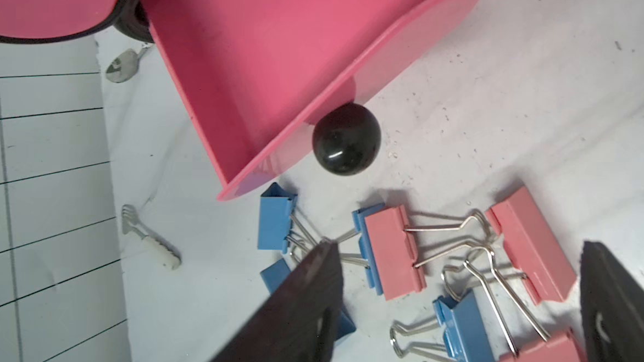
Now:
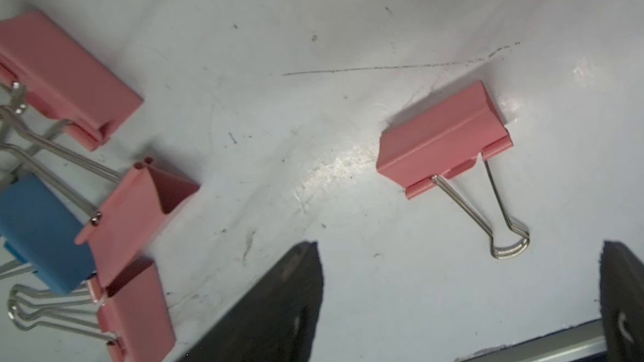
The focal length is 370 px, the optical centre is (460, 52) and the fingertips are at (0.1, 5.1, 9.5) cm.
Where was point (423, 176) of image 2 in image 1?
out of view
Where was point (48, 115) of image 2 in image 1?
[513, 264]
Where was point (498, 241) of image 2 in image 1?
out of view
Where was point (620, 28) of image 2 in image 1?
out of view
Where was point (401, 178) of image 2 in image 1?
out of view
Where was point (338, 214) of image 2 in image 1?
out of view
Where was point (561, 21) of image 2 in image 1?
out of view
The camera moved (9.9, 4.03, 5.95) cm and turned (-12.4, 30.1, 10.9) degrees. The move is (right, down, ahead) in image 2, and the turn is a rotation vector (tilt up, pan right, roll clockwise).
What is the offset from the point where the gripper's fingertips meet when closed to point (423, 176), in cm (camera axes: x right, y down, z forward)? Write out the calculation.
Same point in image 1: out of view, so can't triangulate
Depth ≈ 15.4 cm
Right of the camera ≈ -1.5 cm
Down from the camera ≈ 4.8 cm
Offset = (right, down, depth) − fingertips = (-1.5, 4.8, 15.4) − (0.1, 5.1, 9.5) = (-1.6, -0.3, 5.9) cm
If I closed now, would that point be between the fingertips? no
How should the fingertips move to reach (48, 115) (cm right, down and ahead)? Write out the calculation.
Same point in image 1: (513, 264)
Lens distortion: small
With the camera's turn undone = (513, 264) rotated by (12.4, -30.1, -10.9) degrees = (347, 179)
Shift in x = 347 − 48 = 299 px
Pixels from centre = 347 − 460 = -113 px
Depth = (focal length × move right − pixels from centre × move ahead) ÷ shift = (370 × 9.9 − (-113) × 5.95) ÷ 299 = (3663 − (-672.35)) ÷ 299 = 4335.35 ÷ 299 = 14.5 cm
Right of the camera ≈ -16.2 cm
Down from the camera ≈ 2.3 cm
Offset = (right, down, depth) − fingertips = (-16.2, 2.3, 14.5) − (0.1, 5.1, 9.5) = (-16.3, -2.8, 5.0) cm
If I closed now, would that point be between the fingertips? no
